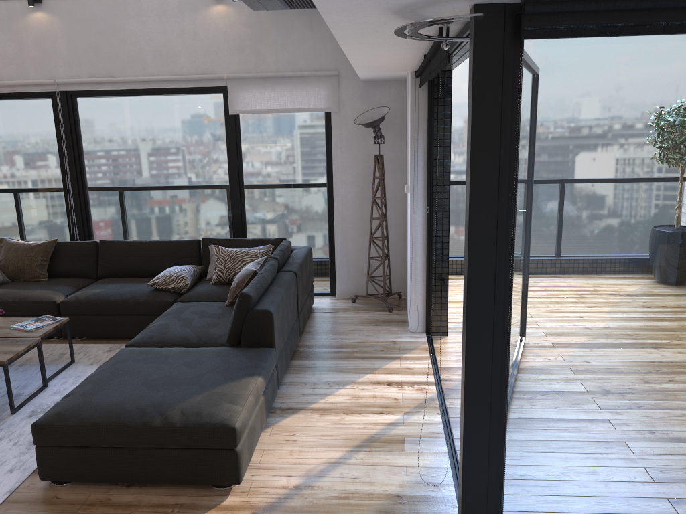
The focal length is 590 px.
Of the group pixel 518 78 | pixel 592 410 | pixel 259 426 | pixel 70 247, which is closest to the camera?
pixel 518 78

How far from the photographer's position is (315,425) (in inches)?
134

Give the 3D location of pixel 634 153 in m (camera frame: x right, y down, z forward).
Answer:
(0.98, -0.38, 2.01)

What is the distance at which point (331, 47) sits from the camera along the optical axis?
5.35 meters

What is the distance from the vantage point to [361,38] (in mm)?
2616

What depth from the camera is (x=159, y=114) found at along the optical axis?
18.7 ft

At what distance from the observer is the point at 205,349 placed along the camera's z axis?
3.65 m

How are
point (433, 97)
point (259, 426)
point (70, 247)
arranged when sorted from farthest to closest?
point (70, 247) → point (433, 97) → point (259, 426)

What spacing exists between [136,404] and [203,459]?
439 mm

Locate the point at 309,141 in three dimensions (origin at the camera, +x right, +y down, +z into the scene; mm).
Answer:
(-321, -1185, 5645)

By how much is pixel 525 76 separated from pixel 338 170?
12.1 feet

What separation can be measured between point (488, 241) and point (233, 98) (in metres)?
4.04

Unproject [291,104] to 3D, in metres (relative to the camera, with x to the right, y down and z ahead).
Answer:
(-0.47, -1.50, 5.48)

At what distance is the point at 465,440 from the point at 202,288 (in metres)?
3.15

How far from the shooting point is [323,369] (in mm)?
4201

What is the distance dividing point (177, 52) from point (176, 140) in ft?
2.63

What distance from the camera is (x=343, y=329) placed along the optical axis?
4.99 meters

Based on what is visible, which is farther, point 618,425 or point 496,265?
point 618,425

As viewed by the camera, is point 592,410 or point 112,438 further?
point 112,438

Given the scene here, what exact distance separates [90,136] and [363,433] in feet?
13.7

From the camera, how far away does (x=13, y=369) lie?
14.2ft

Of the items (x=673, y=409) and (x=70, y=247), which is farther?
(x=70, y=247)

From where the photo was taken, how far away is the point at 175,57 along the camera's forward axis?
5.47 m
